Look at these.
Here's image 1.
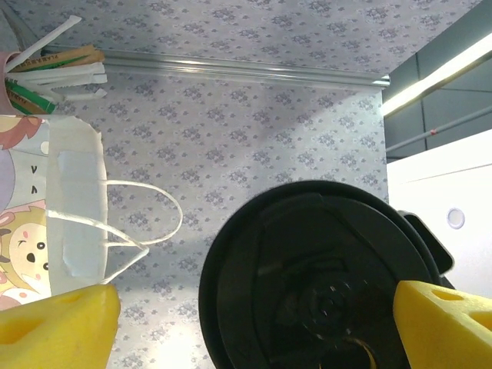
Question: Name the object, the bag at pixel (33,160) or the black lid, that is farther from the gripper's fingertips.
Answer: the bag

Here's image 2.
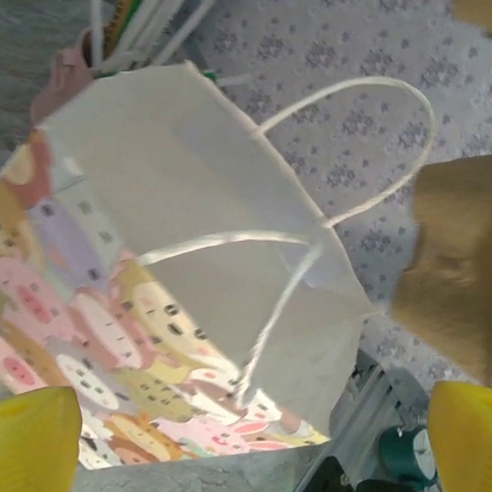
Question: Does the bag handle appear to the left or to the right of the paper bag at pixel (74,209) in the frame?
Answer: right

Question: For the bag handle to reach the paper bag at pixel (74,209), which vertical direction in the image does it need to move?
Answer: up

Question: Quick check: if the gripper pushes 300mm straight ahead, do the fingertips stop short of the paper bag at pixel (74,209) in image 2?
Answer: no

